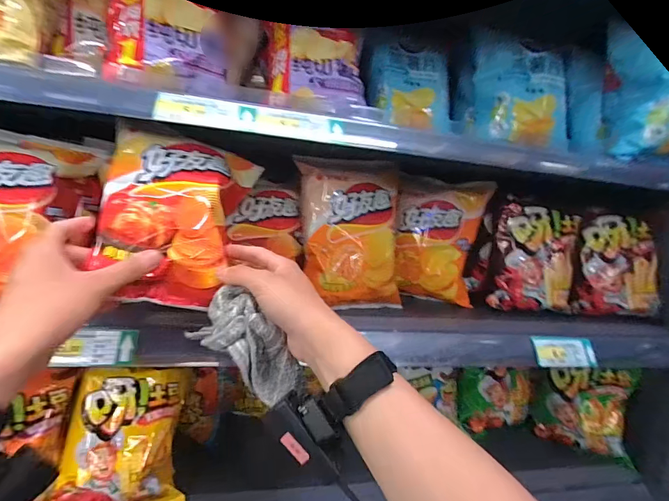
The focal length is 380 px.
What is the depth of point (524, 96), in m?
0.565
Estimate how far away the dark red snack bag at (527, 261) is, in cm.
63.2
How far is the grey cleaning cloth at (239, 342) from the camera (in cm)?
35.1
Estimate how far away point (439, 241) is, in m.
0.615
